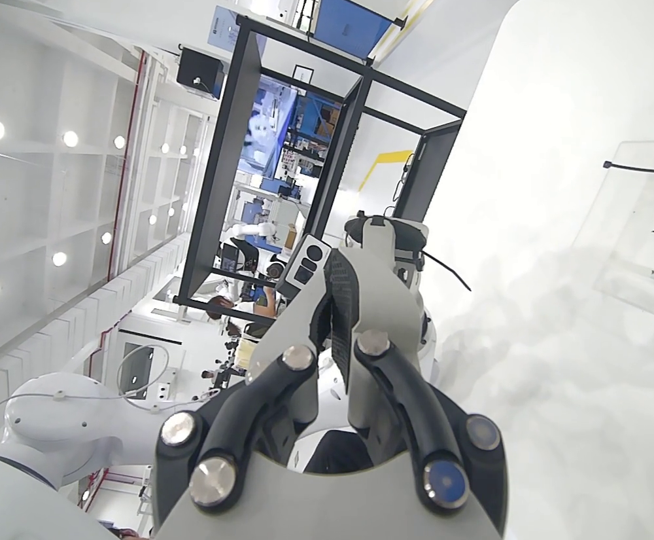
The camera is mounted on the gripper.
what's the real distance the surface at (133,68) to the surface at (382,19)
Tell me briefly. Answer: Estimated: 2.98 meters.
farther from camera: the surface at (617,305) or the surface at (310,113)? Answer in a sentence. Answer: The surface at (310,113) is the more distant one.
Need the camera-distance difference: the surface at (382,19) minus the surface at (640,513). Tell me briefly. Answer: by 3.24 meters
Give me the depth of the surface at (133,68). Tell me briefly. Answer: Estimated at 3.50 meters.
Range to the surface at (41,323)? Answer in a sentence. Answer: It's 3.32 meters away.
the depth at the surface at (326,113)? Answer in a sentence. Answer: I'd estimate 3.55 meters.
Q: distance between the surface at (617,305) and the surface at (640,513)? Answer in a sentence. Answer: I get 0.14 meters.
